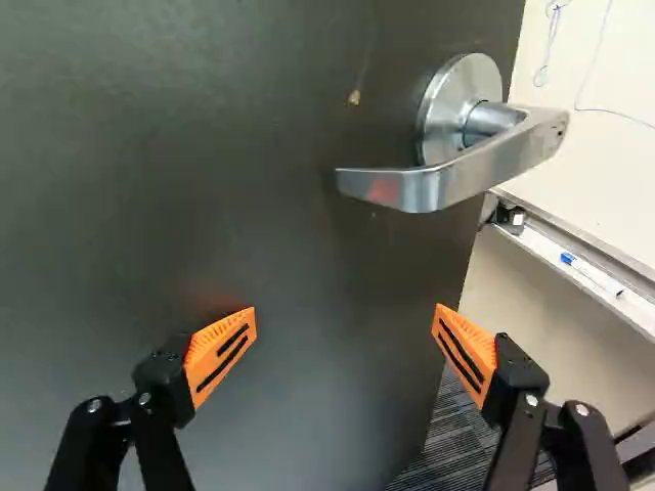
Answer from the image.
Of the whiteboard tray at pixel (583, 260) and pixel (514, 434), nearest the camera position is pixel (514, 434).
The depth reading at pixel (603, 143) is 42.9 centimeters.
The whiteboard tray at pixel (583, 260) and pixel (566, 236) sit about 6.8 centimeters from each other.
